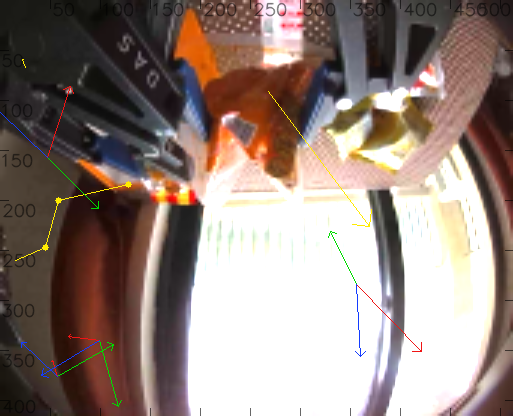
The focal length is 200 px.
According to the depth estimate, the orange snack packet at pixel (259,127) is 0.11 m from the camera.
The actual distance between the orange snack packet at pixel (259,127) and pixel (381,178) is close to 0.50 m.
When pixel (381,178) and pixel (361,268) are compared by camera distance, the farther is pixel (361,268).
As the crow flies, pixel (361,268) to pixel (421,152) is 0.44 m.
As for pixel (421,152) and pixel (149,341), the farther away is pixel (149,341).
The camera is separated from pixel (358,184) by 0.50 m.
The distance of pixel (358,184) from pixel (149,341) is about 0.85 m.
